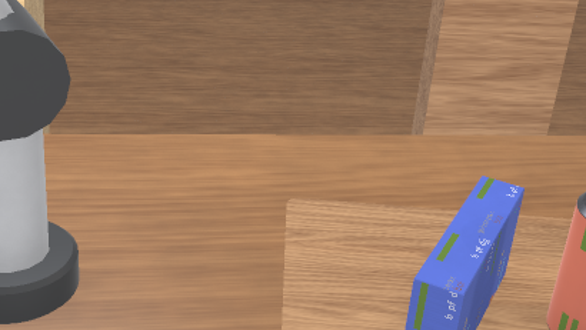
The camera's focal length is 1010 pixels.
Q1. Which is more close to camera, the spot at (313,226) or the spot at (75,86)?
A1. The spot at (313,226).

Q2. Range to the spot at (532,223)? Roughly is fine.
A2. 96 centimetres.

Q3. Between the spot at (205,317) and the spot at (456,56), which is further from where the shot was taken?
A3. The spot at (456,56).

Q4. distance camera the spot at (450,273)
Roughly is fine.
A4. 72 centimetres.

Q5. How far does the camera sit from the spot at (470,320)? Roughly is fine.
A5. 77 centimetres.

